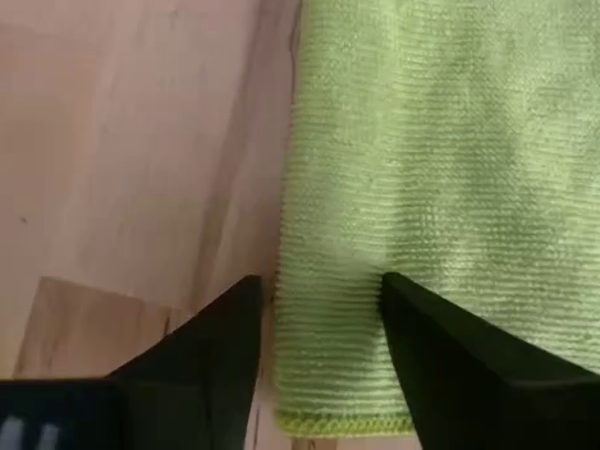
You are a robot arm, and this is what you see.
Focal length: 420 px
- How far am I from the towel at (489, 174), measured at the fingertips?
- 5.2 centimetres
